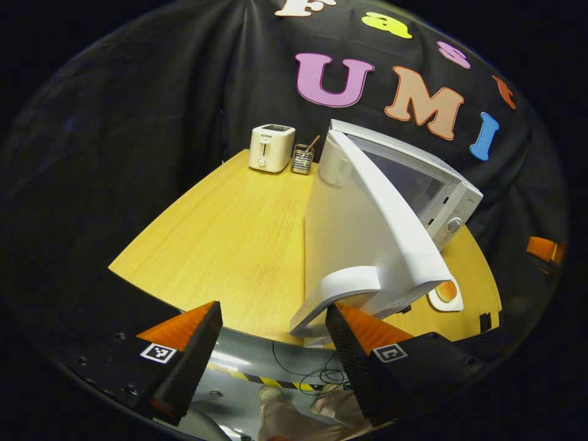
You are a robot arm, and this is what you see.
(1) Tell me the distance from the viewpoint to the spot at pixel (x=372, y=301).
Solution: 11.4 centimetres
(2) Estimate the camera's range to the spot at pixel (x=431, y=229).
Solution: 42.5 centimetres
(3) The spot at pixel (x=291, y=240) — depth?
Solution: 41.8 centimetres
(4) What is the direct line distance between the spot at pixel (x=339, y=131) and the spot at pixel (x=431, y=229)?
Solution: 36.2 centimetres
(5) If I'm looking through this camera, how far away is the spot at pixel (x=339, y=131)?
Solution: 34.3 centimetres
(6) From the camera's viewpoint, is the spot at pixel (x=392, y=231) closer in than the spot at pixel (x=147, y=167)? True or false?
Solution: true
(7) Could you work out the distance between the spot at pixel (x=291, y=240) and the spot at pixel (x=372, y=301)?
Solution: 31.0 centimetres
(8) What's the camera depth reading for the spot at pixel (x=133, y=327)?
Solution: 47.2 centimetres
